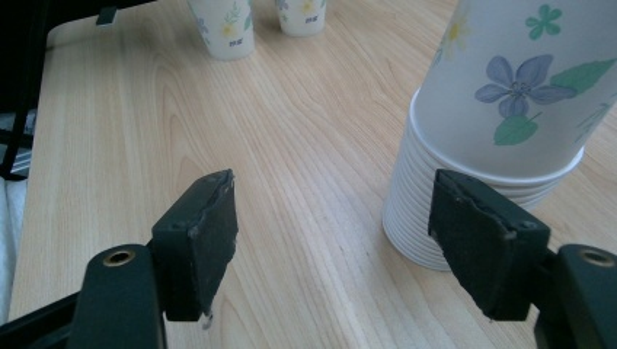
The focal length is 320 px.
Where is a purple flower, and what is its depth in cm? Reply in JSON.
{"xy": [517, 87], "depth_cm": 10.0}
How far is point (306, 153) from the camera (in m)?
0.262
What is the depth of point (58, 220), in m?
0.235
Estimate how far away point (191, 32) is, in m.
0.390
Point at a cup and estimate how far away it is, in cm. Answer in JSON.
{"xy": [223, 16], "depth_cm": 31.0}
